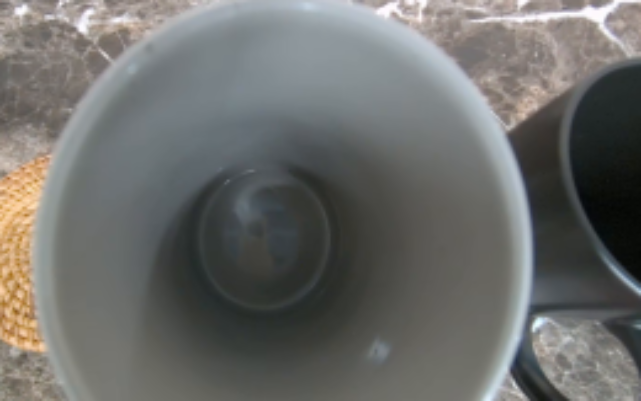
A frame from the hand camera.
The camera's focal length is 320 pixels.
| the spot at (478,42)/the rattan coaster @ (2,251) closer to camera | rattan coaster @ (2,251) |
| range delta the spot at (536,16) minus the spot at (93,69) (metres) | 0.08 |
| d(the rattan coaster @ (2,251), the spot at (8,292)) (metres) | 0.02 |
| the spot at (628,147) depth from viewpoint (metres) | 0.15 |
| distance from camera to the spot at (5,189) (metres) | 0.16 |
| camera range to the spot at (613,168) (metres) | 0.16 |
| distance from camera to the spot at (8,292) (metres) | 0.15 |
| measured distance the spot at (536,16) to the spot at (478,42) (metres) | 0.05 |
